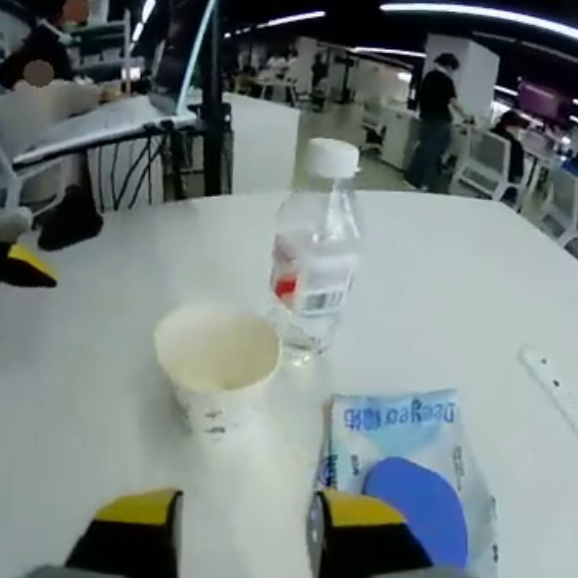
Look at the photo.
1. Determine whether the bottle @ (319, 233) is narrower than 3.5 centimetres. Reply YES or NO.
NO
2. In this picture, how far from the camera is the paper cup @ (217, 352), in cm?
It's 22.3 centimetres away.
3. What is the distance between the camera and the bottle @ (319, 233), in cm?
It's about 20.1 centimetres away.
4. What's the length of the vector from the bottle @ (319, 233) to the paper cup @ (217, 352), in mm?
Estimated: 99 millimetres.
